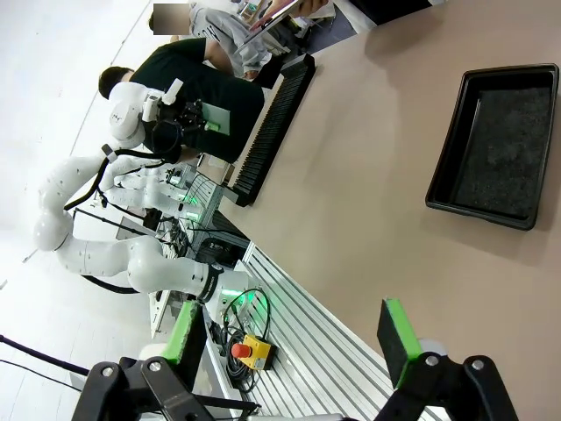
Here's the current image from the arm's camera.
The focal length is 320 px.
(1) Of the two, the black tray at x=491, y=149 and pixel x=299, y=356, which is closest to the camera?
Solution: black tray at x=491, y=149
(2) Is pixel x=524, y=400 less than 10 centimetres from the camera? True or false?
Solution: False.
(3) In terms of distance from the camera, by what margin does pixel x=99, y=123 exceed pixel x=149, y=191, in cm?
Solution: 227.4
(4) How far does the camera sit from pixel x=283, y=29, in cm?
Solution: 349.6
